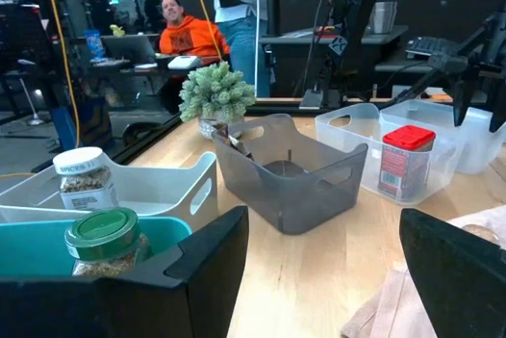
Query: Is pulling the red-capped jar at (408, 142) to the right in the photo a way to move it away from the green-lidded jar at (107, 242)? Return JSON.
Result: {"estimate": "yes"}
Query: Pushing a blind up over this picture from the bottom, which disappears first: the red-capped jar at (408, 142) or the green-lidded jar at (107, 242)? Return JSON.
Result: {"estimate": "the green-lidded jar"}
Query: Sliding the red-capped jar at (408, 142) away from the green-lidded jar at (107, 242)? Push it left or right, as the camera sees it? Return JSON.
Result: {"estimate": "right"}
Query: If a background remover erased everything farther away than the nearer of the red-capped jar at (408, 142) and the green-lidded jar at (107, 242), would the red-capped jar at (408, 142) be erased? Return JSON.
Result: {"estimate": "yes"}
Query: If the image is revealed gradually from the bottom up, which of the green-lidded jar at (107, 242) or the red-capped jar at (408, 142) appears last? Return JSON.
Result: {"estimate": "the red-capped jar"}
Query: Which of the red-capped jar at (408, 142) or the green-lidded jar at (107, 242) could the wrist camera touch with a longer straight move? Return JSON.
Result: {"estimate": "the red-capped jar"}
